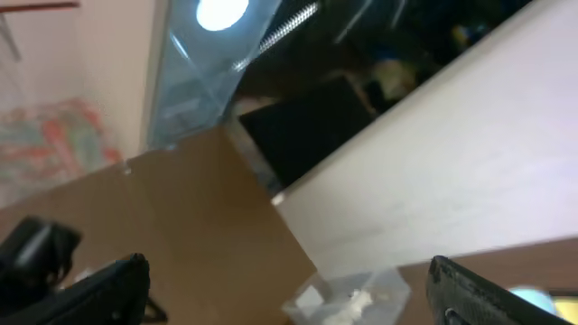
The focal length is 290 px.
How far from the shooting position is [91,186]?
90.0 cm

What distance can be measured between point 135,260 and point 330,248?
102.2 cm

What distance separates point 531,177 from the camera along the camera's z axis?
53.5 centimetres

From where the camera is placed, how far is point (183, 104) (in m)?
1.187

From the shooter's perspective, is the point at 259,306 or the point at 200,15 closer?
the point at 200,15

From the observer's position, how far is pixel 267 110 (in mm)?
1209

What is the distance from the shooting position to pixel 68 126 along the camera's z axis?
2.285 meters

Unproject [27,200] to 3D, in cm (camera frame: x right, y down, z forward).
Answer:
(-73.6, 11.2, 82.5)

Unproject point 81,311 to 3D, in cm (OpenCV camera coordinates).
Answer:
(-4.6, 3.3, 6.5)

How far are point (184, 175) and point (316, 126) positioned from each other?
505mm

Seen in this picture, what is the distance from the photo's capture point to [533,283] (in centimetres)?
48.6

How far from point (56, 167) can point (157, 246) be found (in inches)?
71.37

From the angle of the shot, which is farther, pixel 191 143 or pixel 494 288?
pixel 191 143

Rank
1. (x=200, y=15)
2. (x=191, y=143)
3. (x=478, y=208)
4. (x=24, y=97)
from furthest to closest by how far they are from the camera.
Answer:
(x=24, y=97) > (x=191, y=143) > (x=200, y=15) > (x=478, y=208)

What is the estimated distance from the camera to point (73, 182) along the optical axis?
0.887 metres

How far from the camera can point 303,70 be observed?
1.139m

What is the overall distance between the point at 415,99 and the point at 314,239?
2.137 feet

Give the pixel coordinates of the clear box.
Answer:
(351,302)
